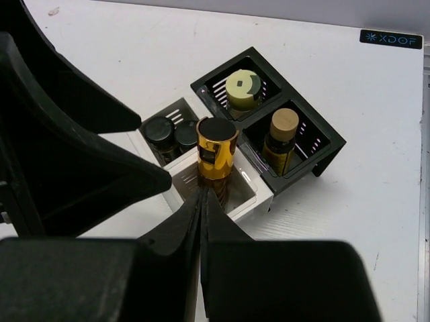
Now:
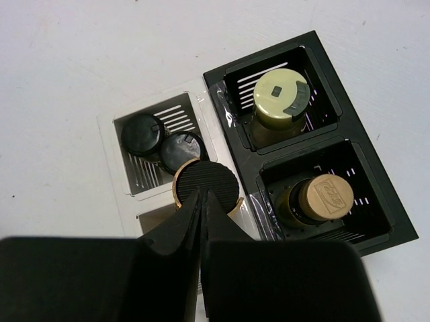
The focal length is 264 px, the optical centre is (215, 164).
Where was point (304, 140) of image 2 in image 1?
[264, 106]
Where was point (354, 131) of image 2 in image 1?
[292, 94]
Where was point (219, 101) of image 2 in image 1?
[205, 97]
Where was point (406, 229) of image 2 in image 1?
[338, 139]
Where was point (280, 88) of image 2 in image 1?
[241, 81]
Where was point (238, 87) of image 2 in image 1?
[214, 91]
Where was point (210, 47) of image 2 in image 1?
[183, 80]
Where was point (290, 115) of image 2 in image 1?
[252, 94]
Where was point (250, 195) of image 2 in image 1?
[240, 146]
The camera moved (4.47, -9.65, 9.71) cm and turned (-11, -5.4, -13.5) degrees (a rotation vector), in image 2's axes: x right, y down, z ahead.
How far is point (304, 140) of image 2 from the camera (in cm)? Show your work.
In image 1: (264, 106)
Lens distortion: small
Without the rotation = (264, 106) rotated by (11, 5.4, 13.5) degrees = (314, 66)
Shift in y = 66 - 140 = -74 px
Pixels from centre = 66 - 164 = -98 px
Depth = (focal length * move down - pixels from centre * move ahead) / shift = (264 * (-9.65) - (-98) * 9.71) / (-74) = (-2547.6 - (-951.58)) / (-74) = -1596.02 / (-74) = 21.6 cm
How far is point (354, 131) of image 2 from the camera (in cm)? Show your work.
In image 1: (292, 94)
Lens distortion: small
Without the rotation = (292, 94) rotated by (11, 5.4, 13.5) degrees = (348, 59)
Shift in y = 59 - 131 = -72 px
Pixels from centre = 59 - 164 = -105 px
Depth = (focal length * move down - pixels from centre * move ahead) / shift = (264 * (-9.65) - (-105) * 9.71) / (-72) = (-2547.6 - (-1019.55)) / (-72) = -1528.05 / (-72) = 21.2 cm
